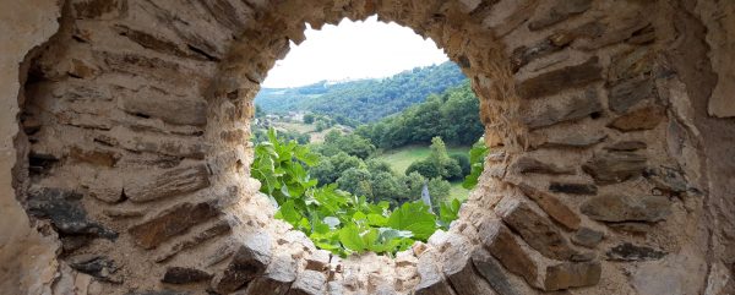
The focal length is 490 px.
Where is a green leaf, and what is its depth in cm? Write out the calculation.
Pixel: (414, 219)
Endpoints: (391, 214), (435, 225)
Size in pixels = sqrt((435 - 391)^2 + (225 - 214)^2) = 45 px
True size: about 20.2 cm
Depth = focal length * true size / size in pixels = 490 * 20.2 / 45 = 220.0 cm
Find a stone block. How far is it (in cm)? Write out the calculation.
Pixel: (172, 223)
Endpoints: (132, 239), (213, 206)
Size in pixels = sqrt((213 - 132)^2 + (239 - 206)^2) = 87 px
True size: about 28.0 cm
Depth = focal length * true size / size in pixels = 490 * 28.0 / 87 = 157.7 cm
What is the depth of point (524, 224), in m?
1.62
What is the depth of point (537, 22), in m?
1.57
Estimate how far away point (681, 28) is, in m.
1.54
